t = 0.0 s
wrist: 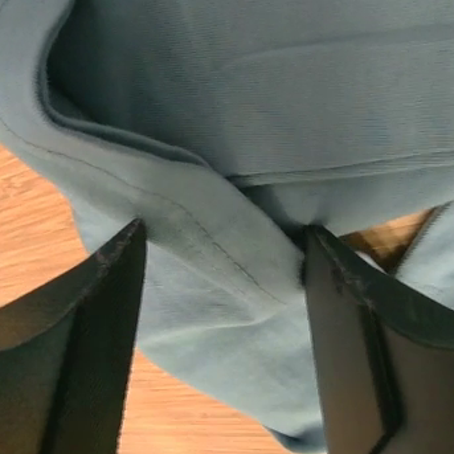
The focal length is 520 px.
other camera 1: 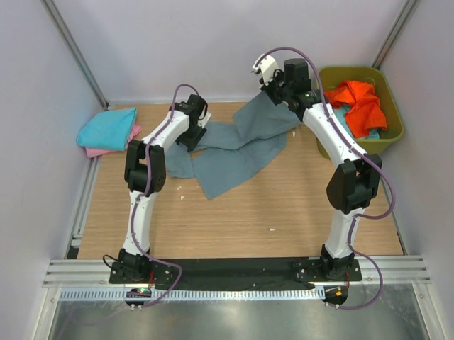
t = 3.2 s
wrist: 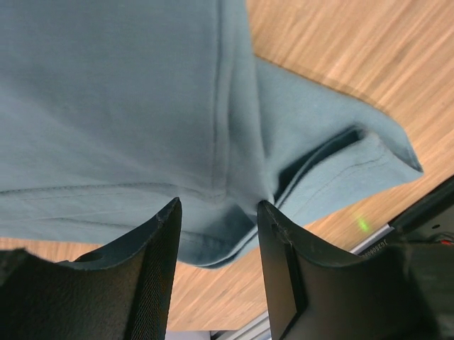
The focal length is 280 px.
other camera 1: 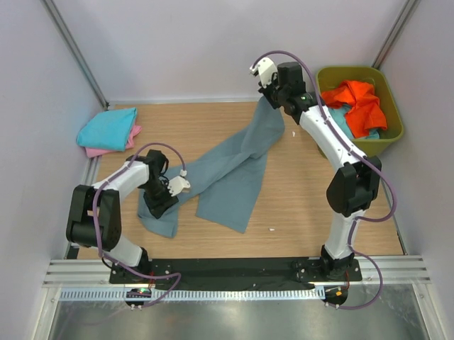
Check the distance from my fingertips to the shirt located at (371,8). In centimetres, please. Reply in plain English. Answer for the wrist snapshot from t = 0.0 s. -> The shirt located at (371,8) is 7.3 cm away.
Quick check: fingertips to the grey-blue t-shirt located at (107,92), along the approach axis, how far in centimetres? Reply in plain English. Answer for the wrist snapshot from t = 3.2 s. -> Approximately 1.3 cm.
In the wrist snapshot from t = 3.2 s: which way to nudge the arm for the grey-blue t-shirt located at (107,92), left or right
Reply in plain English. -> It's left for the grey-blue t-shirt located at (107,92).
